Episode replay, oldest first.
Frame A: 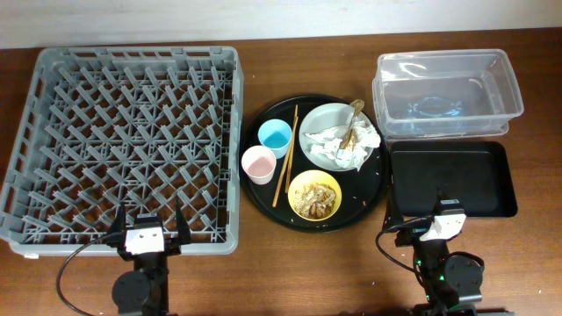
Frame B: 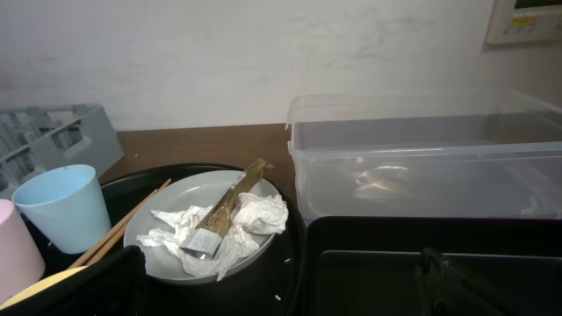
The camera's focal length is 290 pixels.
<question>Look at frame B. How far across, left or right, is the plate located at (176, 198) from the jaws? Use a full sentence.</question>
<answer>The left/right displacement of the plate located at (176, 198) relative to the tool tip is 14.4 cm to the left.</answer>
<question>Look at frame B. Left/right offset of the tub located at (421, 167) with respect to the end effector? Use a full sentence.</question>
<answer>Seen from the wrist camera, the tub located at (421, 167) is offset from the fingertips by 14.3 cm to the right.</answer>
